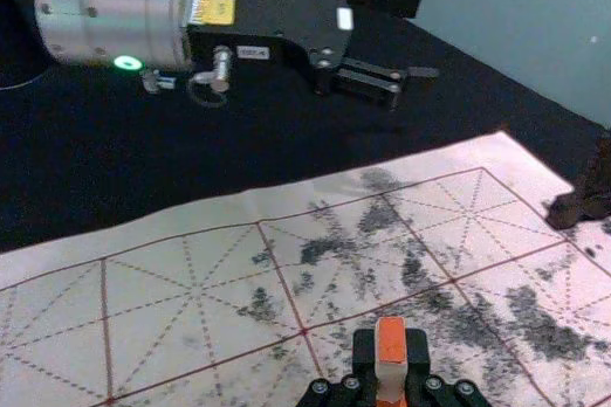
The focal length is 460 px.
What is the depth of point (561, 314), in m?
0.271
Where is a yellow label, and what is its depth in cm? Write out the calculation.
Location: (214, 11)
Edges: (197, 11), (234, 11)
Size in the image = 234 - 197 = 37 px
Actual size ~ 2.1 cm
Distance = focal length * actual size / size in the image = 460 * 2.1 / 37 = 26.1 cm
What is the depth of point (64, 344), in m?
0.242
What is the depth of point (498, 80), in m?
0.543
